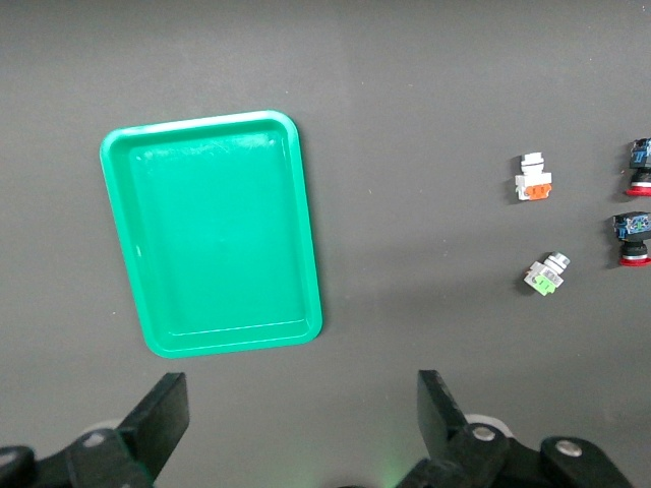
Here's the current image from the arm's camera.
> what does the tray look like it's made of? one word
plastic
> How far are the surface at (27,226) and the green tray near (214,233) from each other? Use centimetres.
27.0 centimeters
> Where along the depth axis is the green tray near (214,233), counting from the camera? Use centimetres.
57.1 centimeters
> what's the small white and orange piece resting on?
It's resting on the gray surface.
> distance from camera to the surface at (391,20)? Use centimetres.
51.0 centimeters
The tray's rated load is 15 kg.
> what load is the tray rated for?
The tray is rated for 15 kg.
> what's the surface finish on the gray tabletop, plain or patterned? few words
plain with small specks
